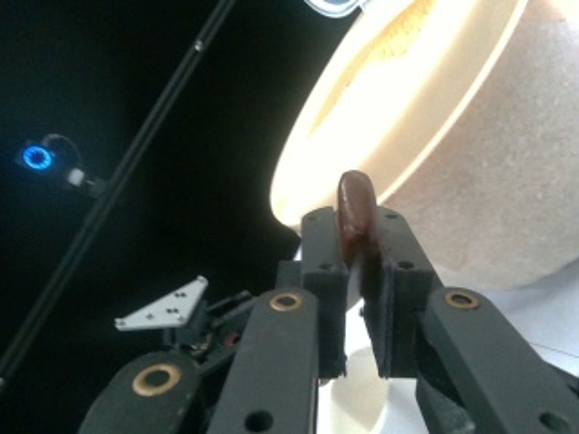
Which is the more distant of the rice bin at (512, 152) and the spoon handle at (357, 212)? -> the rice bin
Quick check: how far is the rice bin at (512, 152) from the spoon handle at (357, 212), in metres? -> 0.109 metres
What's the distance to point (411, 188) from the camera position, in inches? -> 6.6 inches
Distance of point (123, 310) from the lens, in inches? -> 45.8 inches
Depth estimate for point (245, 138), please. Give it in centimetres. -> 128.7 centimetres
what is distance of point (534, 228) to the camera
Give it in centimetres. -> 17.8 centimetres
